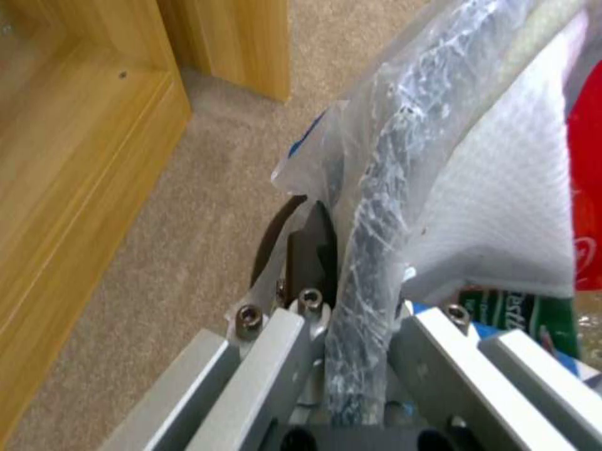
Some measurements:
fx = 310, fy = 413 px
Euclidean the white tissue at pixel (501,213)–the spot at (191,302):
15 in.
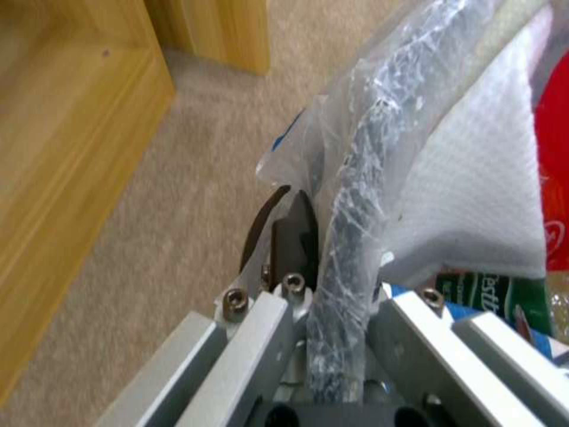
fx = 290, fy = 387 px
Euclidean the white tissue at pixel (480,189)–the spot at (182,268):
15 in.
